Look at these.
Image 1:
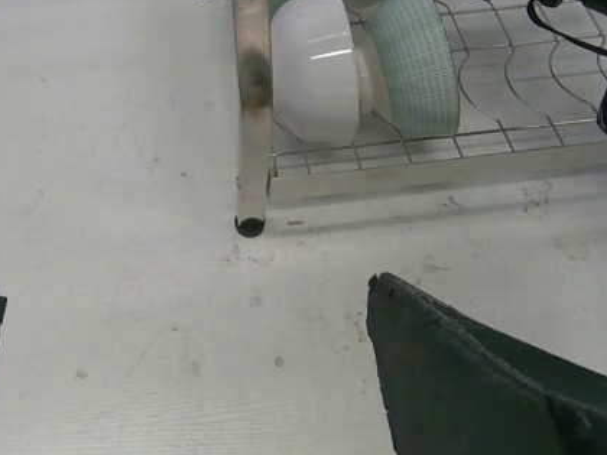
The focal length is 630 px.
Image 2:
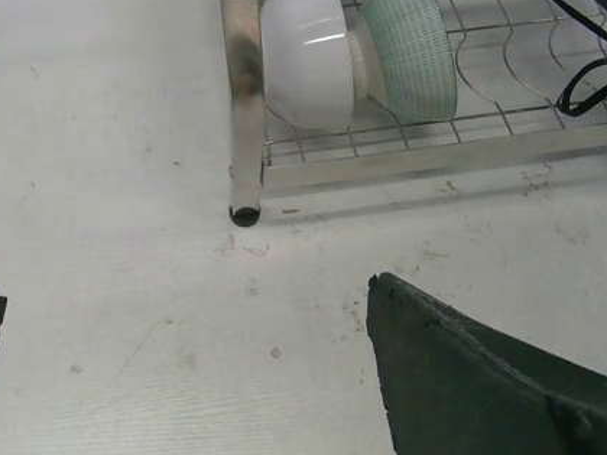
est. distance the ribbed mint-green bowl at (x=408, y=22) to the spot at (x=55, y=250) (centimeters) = 29.1
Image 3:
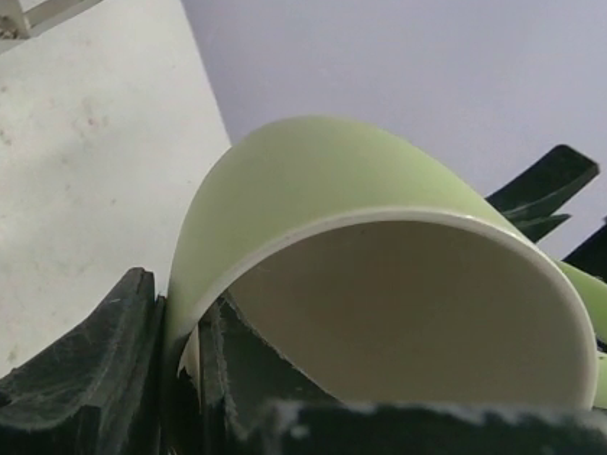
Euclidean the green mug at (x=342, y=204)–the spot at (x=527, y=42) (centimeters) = 63.8
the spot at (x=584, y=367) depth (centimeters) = 12.6
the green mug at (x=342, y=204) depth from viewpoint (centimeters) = 10.8
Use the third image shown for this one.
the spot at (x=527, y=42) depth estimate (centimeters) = 67.7
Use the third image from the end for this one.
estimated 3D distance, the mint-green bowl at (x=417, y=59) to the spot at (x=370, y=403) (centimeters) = 22.8
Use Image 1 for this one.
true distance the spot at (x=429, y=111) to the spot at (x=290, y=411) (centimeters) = 21.9
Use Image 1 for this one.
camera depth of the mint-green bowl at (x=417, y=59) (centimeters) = 41.8
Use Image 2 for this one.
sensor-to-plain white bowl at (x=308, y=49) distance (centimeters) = 39.1
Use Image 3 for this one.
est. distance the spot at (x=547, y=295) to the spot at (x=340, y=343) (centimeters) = 6.4
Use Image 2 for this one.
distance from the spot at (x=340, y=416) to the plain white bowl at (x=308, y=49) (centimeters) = 23.5
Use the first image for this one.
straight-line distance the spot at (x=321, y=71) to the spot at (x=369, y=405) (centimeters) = 22.1
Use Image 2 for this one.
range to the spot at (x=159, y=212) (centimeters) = 46.7
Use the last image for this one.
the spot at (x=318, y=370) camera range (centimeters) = 17.4
